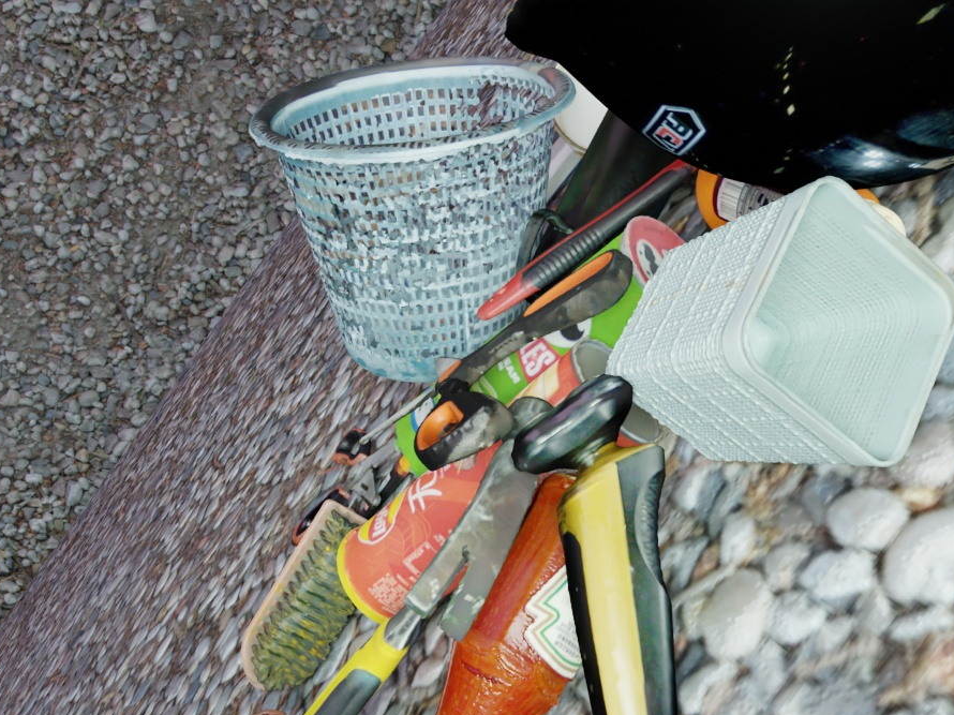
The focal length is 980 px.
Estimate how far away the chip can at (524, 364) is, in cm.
62.8
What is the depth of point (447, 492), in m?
0.541
